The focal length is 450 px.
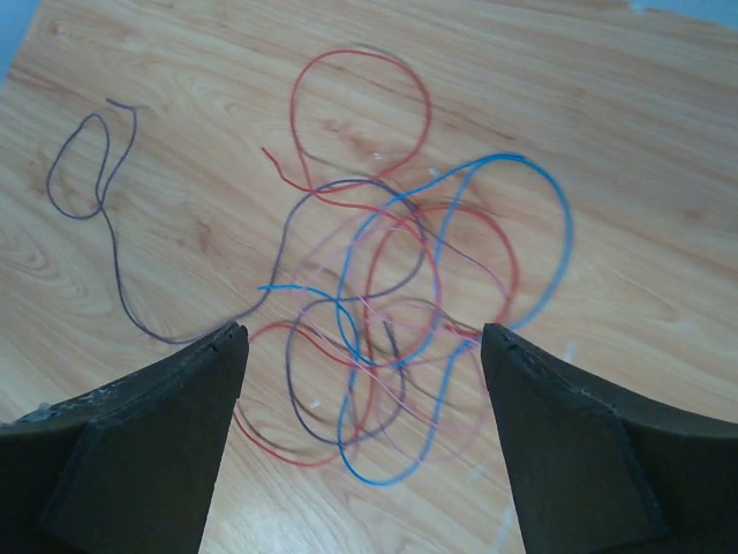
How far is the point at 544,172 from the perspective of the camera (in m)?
0.253

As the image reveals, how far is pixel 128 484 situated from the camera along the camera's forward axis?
7.6cm

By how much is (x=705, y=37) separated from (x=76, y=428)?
315 millimetres

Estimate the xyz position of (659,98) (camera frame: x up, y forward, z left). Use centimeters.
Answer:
(9.4, 23.8, -15.8)

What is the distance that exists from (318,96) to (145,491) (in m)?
0.277

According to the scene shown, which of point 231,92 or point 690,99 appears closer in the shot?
point 690,99

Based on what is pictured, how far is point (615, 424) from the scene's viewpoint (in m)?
0.072

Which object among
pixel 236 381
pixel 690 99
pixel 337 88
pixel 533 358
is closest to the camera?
pixel 533 358

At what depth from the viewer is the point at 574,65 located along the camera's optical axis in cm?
25.4

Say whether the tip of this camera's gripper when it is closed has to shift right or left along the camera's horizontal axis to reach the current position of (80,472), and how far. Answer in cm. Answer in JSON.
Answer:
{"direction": "left", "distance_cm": 3.4}

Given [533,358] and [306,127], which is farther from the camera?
[306,127]

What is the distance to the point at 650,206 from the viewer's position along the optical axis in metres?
0.234

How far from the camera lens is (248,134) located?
322 millimetres

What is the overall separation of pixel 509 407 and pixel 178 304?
0.270 meters

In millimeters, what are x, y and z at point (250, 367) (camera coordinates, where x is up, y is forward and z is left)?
(-63, 300, 77)

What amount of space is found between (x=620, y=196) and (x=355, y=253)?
0.503 feet

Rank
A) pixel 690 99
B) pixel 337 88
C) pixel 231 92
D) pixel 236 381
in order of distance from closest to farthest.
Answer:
pixel 236 381 → pixel 690 99 → pixel 337 88 → pixel 231 92

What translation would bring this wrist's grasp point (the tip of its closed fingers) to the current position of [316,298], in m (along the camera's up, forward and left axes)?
(0.004, 0.141, 0.025)

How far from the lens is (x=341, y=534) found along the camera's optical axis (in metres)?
0.267

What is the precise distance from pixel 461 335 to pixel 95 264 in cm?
29.3

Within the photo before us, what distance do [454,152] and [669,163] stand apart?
4.46 inches

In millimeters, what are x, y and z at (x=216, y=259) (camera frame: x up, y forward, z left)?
(11, 319, 107)

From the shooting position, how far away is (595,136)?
0.246 m

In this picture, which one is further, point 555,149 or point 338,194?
point 338,194

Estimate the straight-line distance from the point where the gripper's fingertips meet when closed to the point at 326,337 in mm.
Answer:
139

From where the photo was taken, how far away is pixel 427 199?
274 mm

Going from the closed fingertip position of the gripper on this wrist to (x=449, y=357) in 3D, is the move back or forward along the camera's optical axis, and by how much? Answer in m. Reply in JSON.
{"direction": "forward", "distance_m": 0.110}
